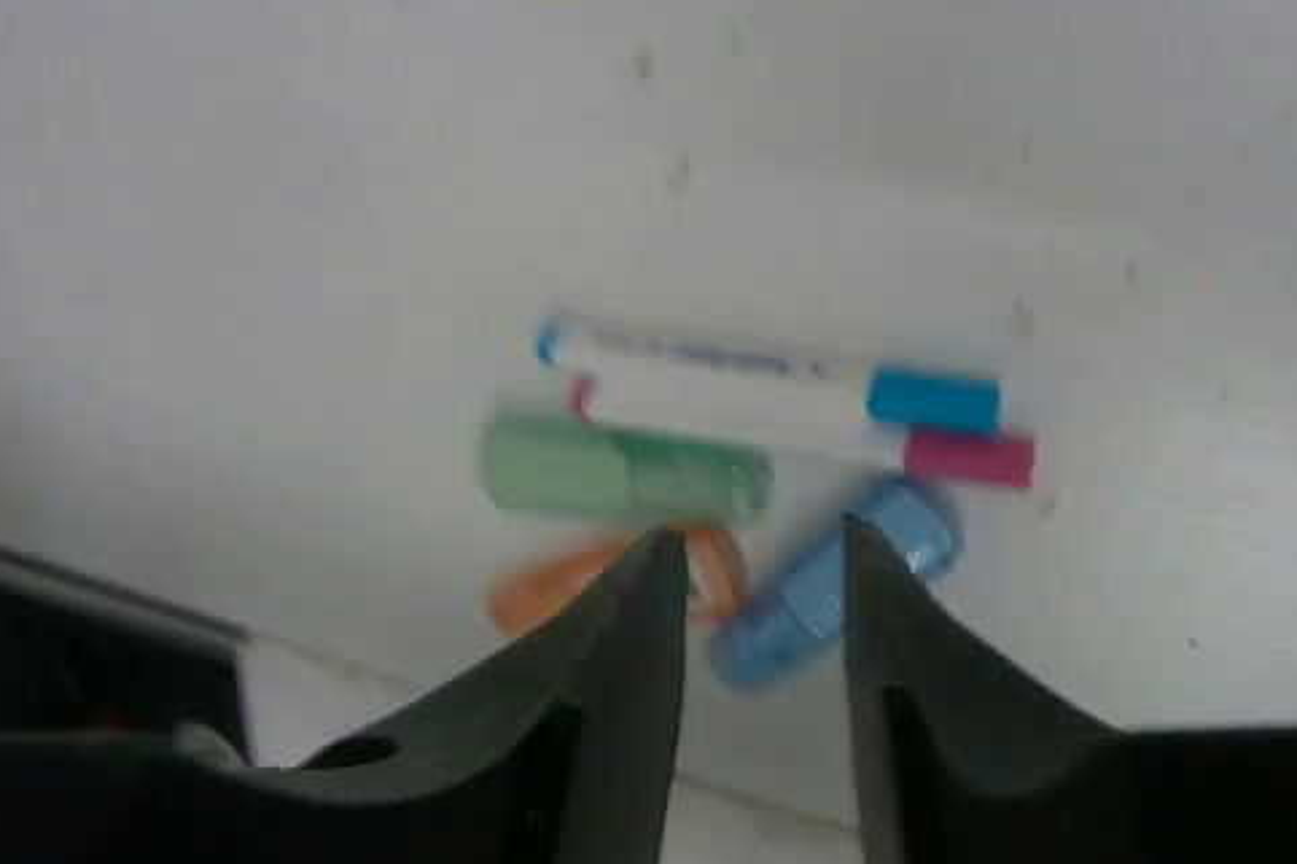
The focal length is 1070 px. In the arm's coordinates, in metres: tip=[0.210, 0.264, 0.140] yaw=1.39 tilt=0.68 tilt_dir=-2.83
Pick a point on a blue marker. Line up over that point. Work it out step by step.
Blue marker: at (792, 380)
Where the gripper would land: (952, 362)
Error right in the picture: about -0.038 m
Error up in the picture: about -0.005 m
Picture right, in the arm's axes = (cos(yaw), sin(yaw)) = (cos(1.39), sin(1.39)) = (0.180, 0.984)
Picture up, in the arm's axes = (-sin(yaw), cos(yaw)) = (-0.984, 0.180)
Move = error right * picture right + error up * picture up = -0.038 * (0.180, 0.984) + (-0.005) * (-0.984, 0.180) = (-0.002, -0.038) m
Goal = tip + move = (0.210, 0.264) + (-0.002, -0.038) = (0.208, 0.226) m
Length of the move = sqrt((-0.002)^2 + (-0.038)^2) = 0.038 m
Lined up before moving (within 0.02 m)? 0.038 >= 0.02, so no
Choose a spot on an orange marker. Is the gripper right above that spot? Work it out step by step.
Orange marker: at (531, 596)
Where the gripper would land: (952, 362)
Error right in the picture: about -0.119 m
Error up in the picture: about -0.077 m
Picture right, in the arm's axes = (cos(yaw), sin(yaw)) = (cos(1.39), sin(1.39)) = (0.180, 0.984)
Picture up, in the arm's axes = (-sin(yaw), cos(yaw)) = (-0.984, 0.180)
Move = error right * picture right + error up * picture up = -0.119 * (0.180, 0.984) + (-0.077) * (-0.984, 0.180) = (0.054, -0.131) m
Goal = tip + move = (0.210, 0.264) + (0.054, -0.131) = (0.264, 0.133) m
Length of the move = sqrt(0.054^2 + (-0.131)^2) = 0.142 m
Lined up (within 0.02 m)? 0.142 >= 0.02, so no
